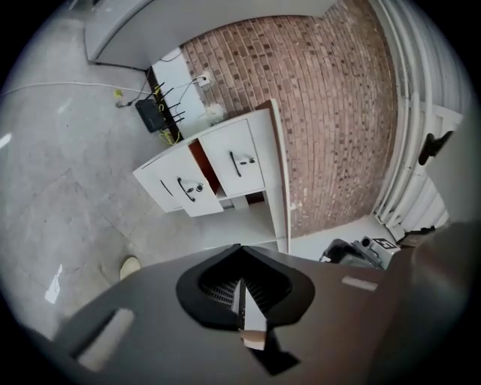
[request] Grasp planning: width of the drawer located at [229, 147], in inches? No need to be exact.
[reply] 7 inches
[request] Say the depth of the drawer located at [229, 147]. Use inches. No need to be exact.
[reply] 16 inches
